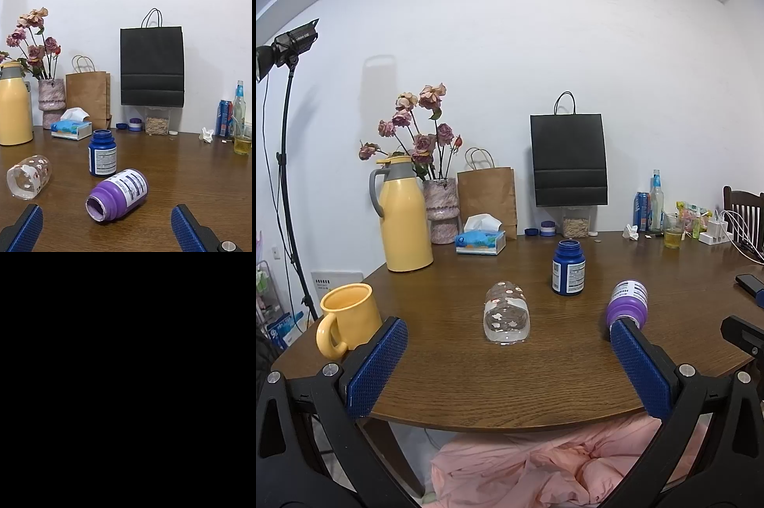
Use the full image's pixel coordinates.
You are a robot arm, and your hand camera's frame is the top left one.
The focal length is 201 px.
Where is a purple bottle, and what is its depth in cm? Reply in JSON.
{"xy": [117, 194], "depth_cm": 28.3}
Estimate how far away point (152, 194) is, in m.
0.378
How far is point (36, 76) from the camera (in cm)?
83.8
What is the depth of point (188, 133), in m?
0.849
